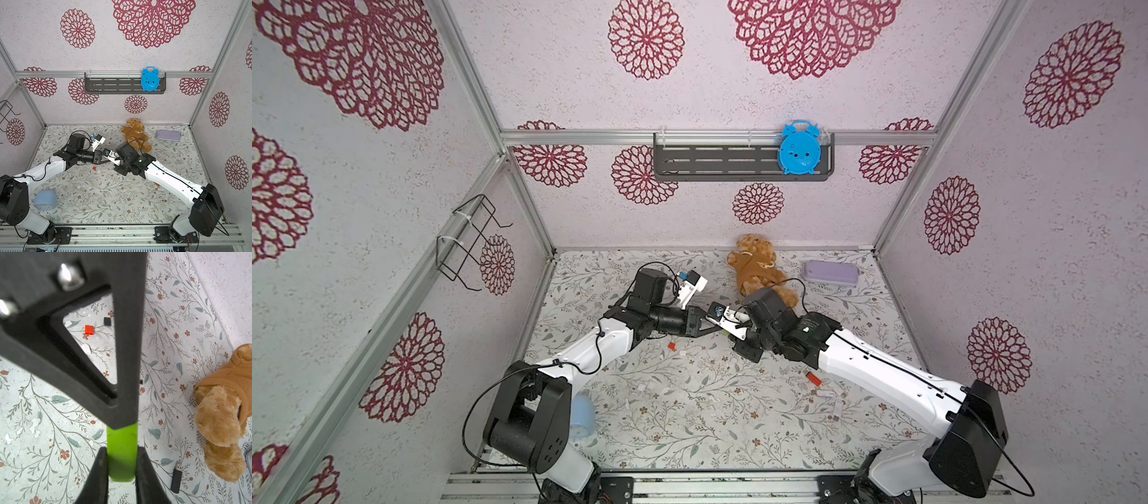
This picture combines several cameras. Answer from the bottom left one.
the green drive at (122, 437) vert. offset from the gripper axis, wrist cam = 0.020 m up
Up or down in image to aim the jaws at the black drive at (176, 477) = down
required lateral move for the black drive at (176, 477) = right
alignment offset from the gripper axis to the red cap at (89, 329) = 0.070 m to the left / 0.036 m up
